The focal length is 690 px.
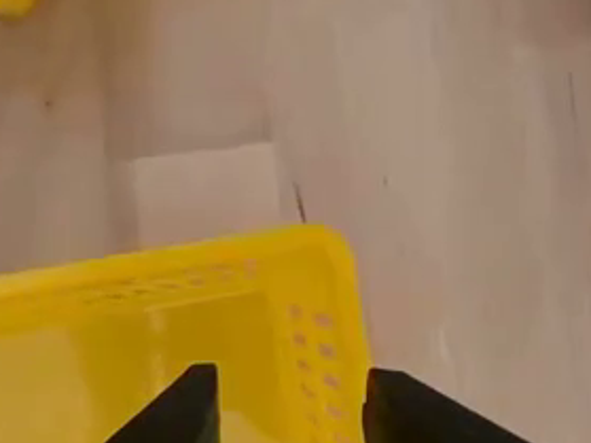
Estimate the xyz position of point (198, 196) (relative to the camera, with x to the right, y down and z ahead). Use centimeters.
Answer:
(-2.7, -0.7, 19.1)

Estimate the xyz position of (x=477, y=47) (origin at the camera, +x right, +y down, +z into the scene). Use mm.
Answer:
(50, -48, 198)

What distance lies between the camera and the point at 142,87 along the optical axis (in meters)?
0.19

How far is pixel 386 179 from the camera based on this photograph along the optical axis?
0.641 feet

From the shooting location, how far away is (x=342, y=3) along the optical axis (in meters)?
0.20

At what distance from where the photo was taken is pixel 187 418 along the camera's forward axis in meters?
0.08

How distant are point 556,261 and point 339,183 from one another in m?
0.06

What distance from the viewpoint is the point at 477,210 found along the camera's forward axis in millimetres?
197

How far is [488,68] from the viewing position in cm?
19.9

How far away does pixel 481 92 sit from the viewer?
0.650 ft

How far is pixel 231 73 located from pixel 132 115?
0.03m

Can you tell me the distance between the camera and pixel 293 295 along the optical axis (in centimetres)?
18.2

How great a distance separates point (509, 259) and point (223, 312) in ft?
0.27

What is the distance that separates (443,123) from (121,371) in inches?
4.45

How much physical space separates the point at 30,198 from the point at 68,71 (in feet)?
0.12

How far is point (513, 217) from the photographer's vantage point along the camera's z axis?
0.20 m

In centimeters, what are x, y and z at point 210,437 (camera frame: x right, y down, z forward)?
(-1.1, 2.7, 8.3)

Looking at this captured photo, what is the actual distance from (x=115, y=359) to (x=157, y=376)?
0.01 meters
